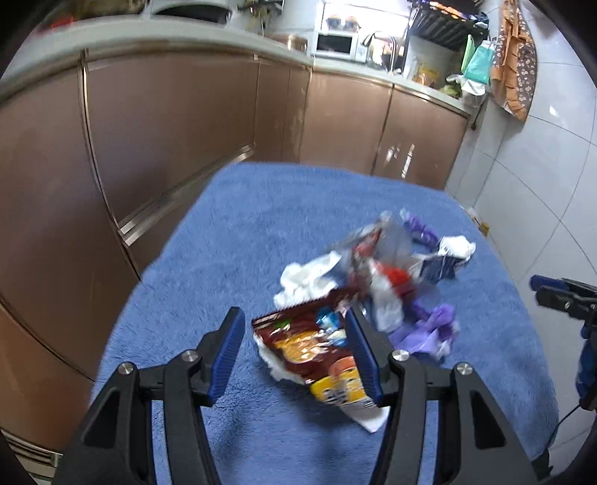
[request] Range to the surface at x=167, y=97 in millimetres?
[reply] Looks like 319 mm.
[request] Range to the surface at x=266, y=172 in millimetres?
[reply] Looks like 451 mm.
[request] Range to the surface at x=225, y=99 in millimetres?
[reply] Looks like 493 mm.
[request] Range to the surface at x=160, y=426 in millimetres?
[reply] Looks like 119 mm.
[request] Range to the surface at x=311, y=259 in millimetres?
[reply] Looks like 284 mm.
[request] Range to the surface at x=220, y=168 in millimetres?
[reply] Looks like 601 mm.
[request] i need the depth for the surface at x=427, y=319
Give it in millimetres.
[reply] I'd estimate 193 mm.
